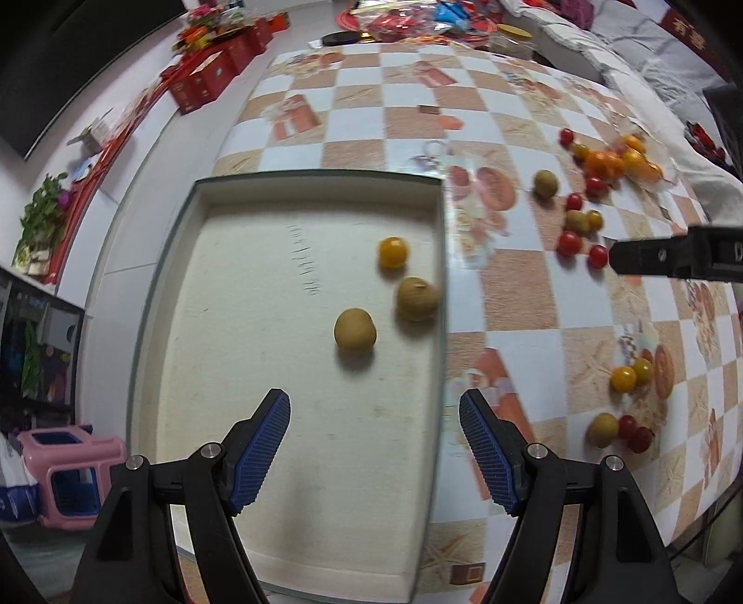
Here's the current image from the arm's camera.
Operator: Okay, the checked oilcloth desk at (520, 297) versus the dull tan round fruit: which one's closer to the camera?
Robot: The dull tan round fruit.
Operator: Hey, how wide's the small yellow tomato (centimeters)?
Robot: Roughly 1.9 centimetres.
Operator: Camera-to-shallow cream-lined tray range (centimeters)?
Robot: Roughly 19.6 centimetres.
